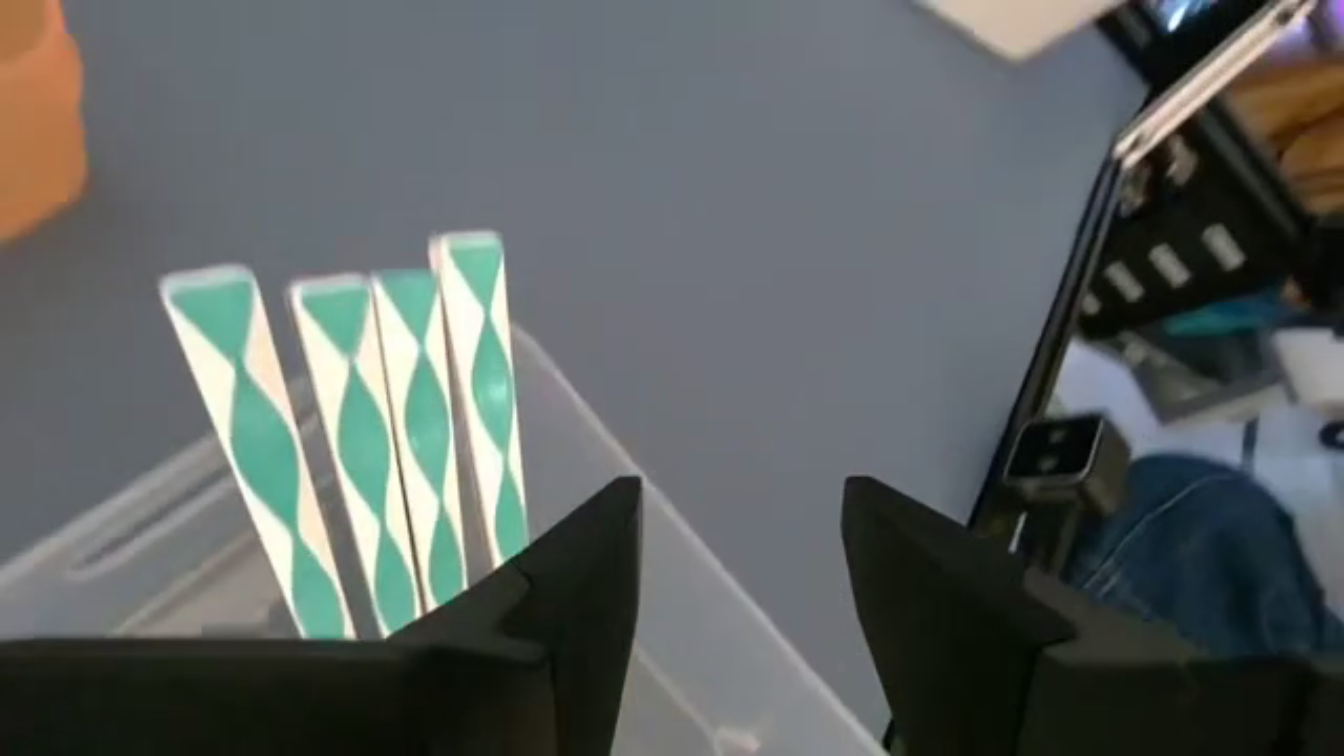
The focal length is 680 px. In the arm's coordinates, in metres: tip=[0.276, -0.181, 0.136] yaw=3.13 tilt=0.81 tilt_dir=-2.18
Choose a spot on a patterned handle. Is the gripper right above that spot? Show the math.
Patterned handle: pixel (213, 297)
Spot straight below the gripper: (495, 550)
Error right in the picture ≈ -0.080 m
Error up in the picture ≈ 0.037 m
Picture right, in the arm's axes = (cos(yaw), sin(yaw)) = (cos(3.13), sin(3.13)) = (-1.000, 0.012)
Picture up, in the arm's axes = (-sin(yaw), cos(yaw)) = (-0.012, -1.000)
Move = error right · picture right + error up · picture up = -0.080 · (-1.000, 0.012) + 0.037 · (-0.012, -1.000) = (0.080, -0.038) m
Goal = tip + move = (0.276, -0.181) + (0.080, -0.038) = (0.356, -0.219) m
Distance to move = √(0.080² + (-0.038)²) = 0.089 m
Lined up (within 0.02 m)? 0.089 ≥ 0.02, so no
